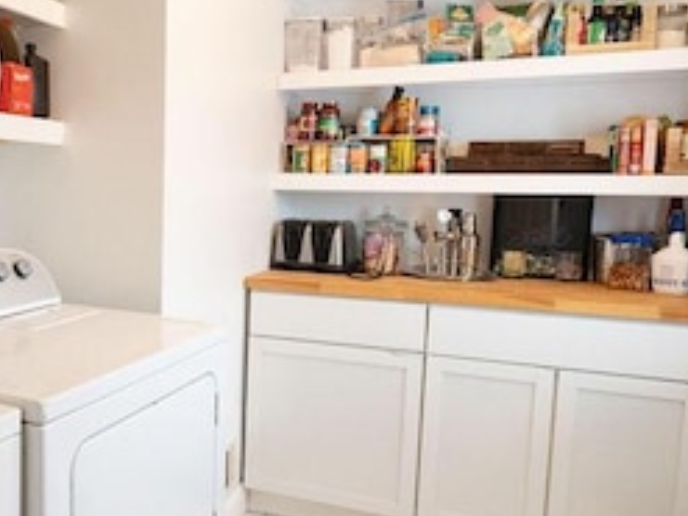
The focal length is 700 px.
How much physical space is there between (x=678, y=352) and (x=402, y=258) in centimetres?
102

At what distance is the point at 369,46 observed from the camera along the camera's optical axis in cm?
302

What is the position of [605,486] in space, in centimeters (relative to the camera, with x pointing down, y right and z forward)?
(72, 76, 251)

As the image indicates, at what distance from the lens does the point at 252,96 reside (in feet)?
8.53

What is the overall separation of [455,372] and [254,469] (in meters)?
0.82

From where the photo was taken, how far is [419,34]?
2.94 meters

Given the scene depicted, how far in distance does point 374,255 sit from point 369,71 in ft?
2.33

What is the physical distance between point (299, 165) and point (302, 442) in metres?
1.11

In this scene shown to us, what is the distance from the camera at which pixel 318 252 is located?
9.50 feet

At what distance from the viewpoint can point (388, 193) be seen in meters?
3.11

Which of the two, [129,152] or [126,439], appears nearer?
[126,439]

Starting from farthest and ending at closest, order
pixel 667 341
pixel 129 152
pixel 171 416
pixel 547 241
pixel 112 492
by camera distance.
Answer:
pixel 547 241 > pixel 667 341 > pixel 129 152 > pixel 171 416 > pixel 112 492

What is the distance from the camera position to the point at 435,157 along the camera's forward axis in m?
2.89

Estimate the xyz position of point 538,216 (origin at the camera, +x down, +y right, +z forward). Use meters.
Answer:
(-0.16, 0.67, 2.94)

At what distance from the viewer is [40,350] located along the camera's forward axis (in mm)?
1349

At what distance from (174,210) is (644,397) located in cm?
155

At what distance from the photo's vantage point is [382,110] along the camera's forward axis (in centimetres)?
304

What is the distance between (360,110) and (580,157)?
0.86 metres

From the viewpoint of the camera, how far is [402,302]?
2.56 m

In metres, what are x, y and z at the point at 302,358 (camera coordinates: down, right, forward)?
(0.37, -0.18, 2.63)

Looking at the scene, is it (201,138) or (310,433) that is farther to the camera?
(310,433)

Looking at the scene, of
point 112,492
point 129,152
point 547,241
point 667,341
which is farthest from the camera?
point 547,241

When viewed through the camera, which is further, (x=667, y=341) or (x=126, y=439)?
(x=667, y=341)
